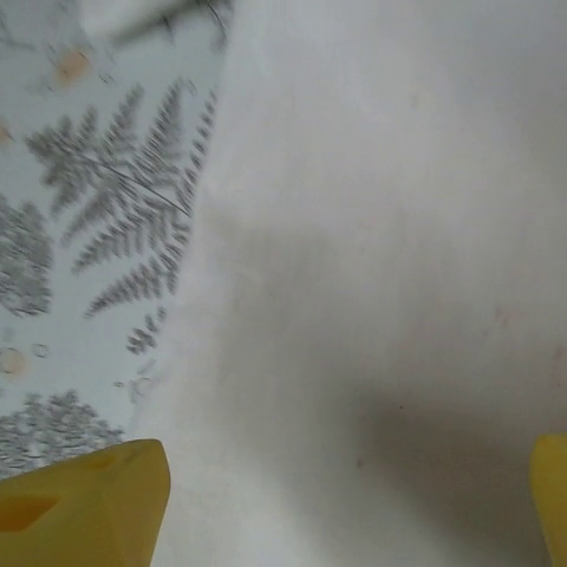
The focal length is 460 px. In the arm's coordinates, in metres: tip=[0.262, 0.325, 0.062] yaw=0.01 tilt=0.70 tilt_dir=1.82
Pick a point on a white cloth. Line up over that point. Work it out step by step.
White cloth: at (430, 262)
Going straight down, the gripper lands at: (377, 438)
Offset right in the picture ≈ 0.019 m
Offset up in the picture ≈ 0.052 m
Picture right, in the arm's axes = (cos(yaw), sin(yaw)) = (cos(0.01), sin(0.01)) = (1.000, 0.010)
Picture up, in the arm's axes = (-sin(yaw), cos(yaw)) = (-0.010, 1.000)
Move = offset right × picture right + offset up × picture up = 0.019 × (1.000, 0.010) + 0.052 × (-0.010, 1.000) = (0.018, 0.052) m
New position = tip + move = (0.262, 0.325) + (0.018, 0.052) = (0.280, 0.377) m
Length of the move = √(0.018² + 0.052²) = 0.055 m
Lined up already (within 0.02 m)? 0.055 ≥ 0.02, so no
